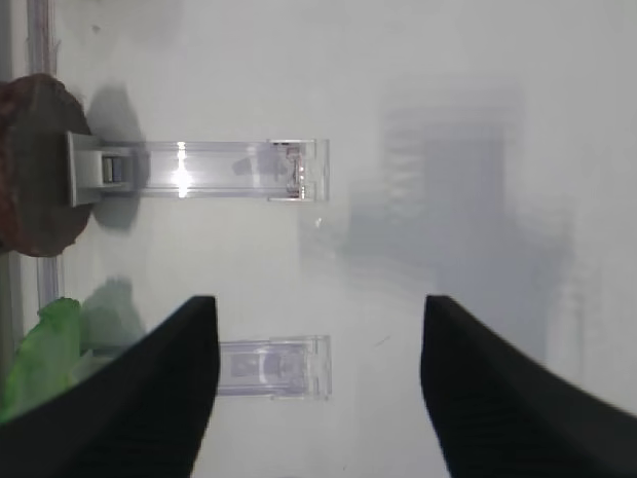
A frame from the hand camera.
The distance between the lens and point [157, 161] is 0.306 meters.
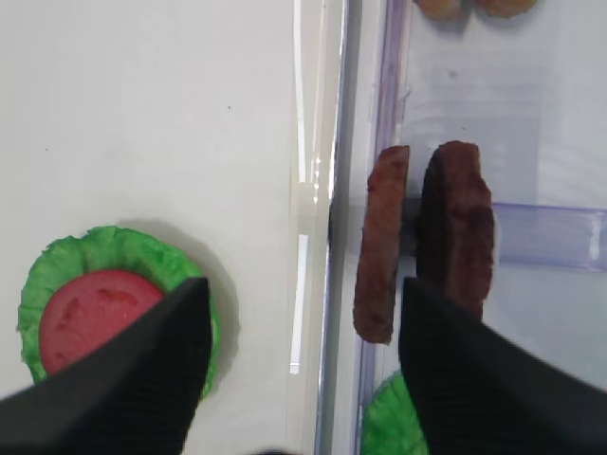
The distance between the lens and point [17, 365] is 0.295 meters.
